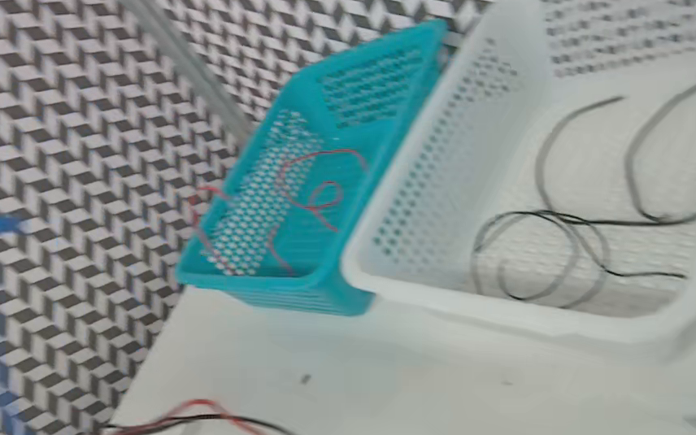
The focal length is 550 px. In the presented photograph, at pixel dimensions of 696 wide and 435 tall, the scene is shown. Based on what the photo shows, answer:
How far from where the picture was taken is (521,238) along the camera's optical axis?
548 mm

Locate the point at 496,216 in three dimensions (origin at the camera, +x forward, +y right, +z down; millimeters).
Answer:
(580, 142, 2)

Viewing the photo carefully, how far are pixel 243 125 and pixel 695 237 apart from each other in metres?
0.69

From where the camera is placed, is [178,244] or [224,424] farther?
[178,244]

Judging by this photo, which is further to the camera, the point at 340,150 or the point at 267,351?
the point at 340,150

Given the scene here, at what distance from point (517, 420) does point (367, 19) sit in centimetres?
47.8

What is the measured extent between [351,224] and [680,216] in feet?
0.84

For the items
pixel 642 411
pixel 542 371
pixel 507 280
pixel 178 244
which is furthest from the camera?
pixel 178 244

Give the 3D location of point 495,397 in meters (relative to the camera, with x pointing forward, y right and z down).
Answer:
(0.461, 0.116, 0.139)

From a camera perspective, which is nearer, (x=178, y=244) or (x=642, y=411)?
(x=642, y=411)

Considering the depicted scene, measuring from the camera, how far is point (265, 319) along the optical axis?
2.277ft

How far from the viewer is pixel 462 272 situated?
55.9 cm

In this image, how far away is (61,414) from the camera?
72.0cm

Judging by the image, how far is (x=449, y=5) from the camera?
0.65 metres

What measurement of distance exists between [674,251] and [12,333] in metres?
0.74

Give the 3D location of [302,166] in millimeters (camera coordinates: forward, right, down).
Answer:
(845, -73, -70)

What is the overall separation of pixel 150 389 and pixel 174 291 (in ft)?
0.64

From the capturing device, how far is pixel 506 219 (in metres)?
0.57

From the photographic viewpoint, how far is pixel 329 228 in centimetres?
74.0

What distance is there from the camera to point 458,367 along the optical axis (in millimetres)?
501

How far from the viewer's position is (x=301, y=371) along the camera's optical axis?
601 millimetres

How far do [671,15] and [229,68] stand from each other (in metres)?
0.58

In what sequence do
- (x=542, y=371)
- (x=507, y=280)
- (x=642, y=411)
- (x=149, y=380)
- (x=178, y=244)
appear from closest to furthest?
(x=642, y=411) < (x=542, y=371) < (x=507, y=280) < (x=149, y=380) < (x=178, y=244)
